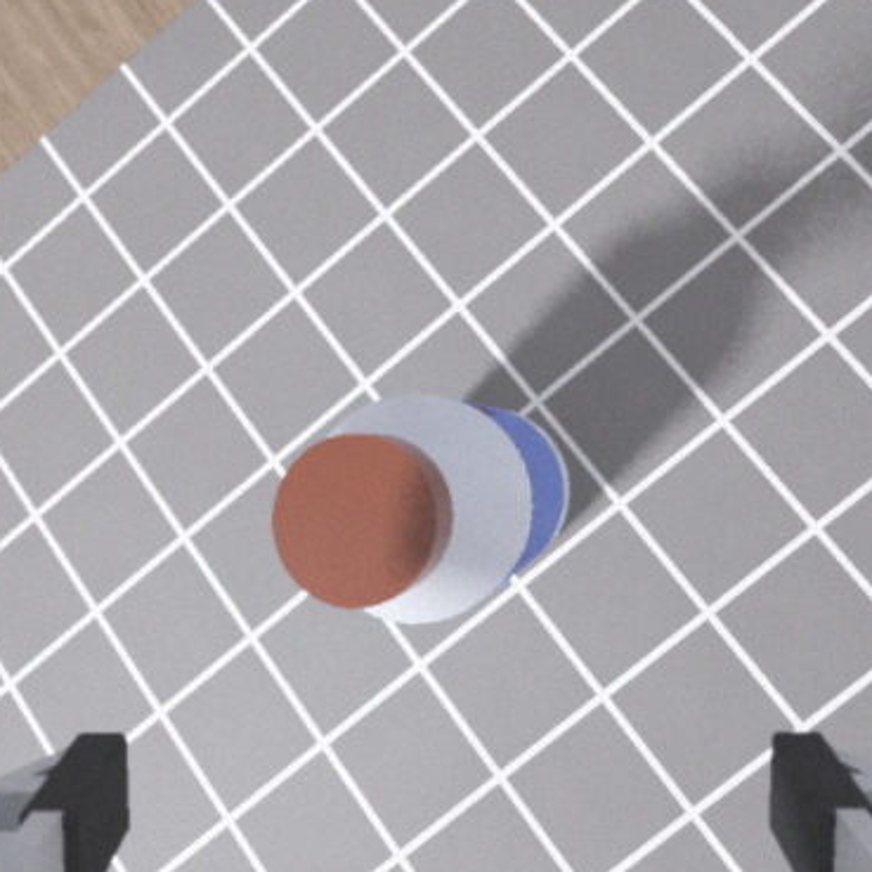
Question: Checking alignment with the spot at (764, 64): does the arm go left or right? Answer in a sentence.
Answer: Relative to the end effector, the spot at (764, 64) falls on the right.

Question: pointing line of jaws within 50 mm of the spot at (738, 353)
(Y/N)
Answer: N

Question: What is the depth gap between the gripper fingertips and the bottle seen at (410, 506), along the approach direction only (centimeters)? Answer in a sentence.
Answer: The along-axis distance from the fingertips to the bottle seen at (410, 506) works out to 4.5 cm.

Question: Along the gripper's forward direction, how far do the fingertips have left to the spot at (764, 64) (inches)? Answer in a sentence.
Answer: Moving straight along its axis, the tool tip reaches the level of the spot at (764, 64) after 7.0 in.

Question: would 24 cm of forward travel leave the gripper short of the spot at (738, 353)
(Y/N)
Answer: N

